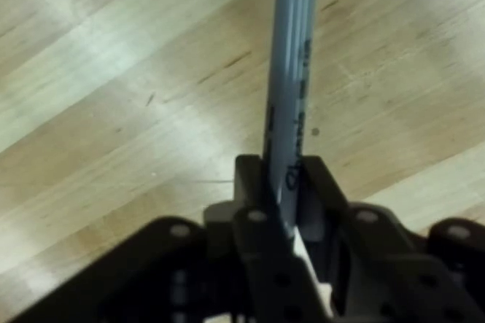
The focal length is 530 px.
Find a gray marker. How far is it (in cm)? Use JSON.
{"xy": [293, 20], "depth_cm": 14.9}
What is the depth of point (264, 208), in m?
0.130
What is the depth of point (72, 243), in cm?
25.3
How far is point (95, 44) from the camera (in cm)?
21.6
